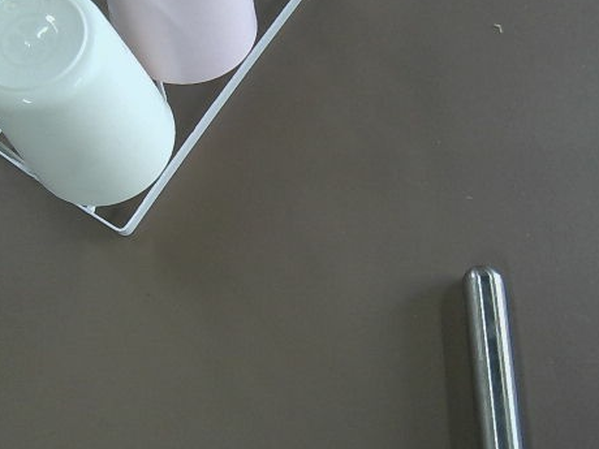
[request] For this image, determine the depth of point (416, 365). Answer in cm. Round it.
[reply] 37
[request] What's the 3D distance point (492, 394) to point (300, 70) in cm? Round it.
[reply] 24
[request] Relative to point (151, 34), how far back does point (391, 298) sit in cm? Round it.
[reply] 10
